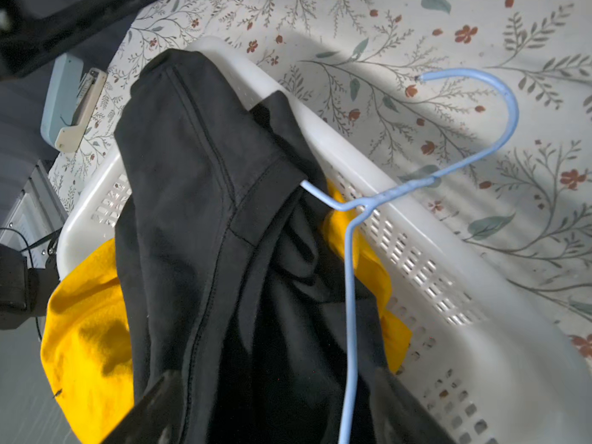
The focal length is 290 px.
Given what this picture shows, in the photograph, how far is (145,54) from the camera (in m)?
0.457

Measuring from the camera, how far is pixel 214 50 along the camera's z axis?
0.785ft

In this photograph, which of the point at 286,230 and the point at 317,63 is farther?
the point at 317,63

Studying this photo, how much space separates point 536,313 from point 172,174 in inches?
8.35

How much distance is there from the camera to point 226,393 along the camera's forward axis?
5.89 inches

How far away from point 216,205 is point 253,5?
1.061 ft

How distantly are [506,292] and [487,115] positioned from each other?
16.9 centimetres

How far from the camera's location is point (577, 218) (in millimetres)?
210

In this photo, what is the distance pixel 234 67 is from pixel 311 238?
0.476 ft

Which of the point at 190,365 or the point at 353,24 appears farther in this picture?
the point at 353,24

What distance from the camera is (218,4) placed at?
0.403m

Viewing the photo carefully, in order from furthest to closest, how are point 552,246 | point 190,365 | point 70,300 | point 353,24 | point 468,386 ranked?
point 353,24, point 70,300, point 552,246, point 468,386, point 190,365

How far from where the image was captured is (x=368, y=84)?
0.952 ft

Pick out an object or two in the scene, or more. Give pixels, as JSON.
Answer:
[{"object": "blue hanger", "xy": [350, 286]}]

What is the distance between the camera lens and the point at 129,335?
239 mm

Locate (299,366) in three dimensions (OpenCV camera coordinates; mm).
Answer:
(1, 74, 157)

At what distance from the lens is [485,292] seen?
136mm

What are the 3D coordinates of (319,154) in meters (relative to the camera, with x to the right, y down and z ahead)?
(0.015, -0.042, 0.190)
